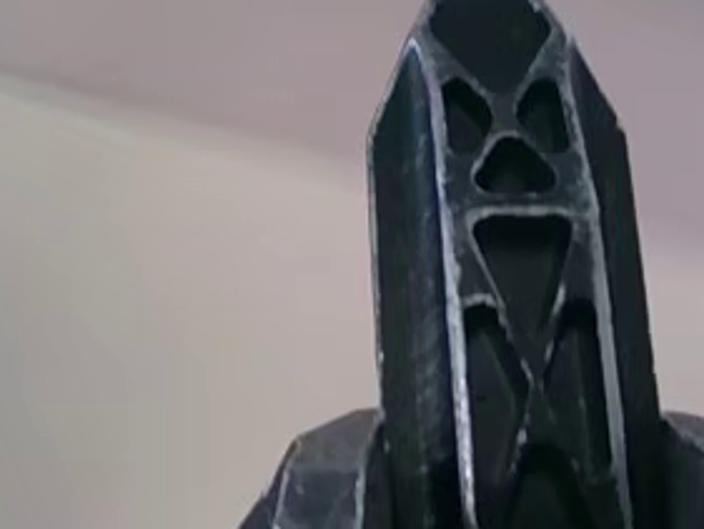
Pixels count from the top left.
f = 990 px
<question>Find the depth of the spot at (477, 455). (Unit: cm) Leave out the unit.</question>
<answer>8.7</answer>
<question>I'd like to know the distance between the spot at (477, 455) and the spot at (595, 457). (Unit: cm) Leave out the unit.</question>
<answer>1.1</answer>
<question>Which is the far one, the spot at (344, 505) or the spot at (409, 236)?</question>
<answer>spot at (409, 236)</answer>
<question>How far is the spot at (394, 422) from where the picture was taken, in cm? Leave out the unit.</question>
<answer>9.1</answer>
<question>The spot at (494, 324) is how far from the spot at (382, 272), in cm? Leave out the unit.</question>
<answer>1.5</answer>
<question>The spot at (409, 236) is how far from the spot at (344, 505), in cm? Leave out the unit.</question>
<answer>3.3</answer>
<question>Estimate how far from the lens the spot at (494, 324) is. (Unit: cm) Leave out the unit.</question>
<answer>9.0</answer>
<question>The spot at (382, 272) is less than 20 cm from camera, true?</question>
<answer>Yes</answer>
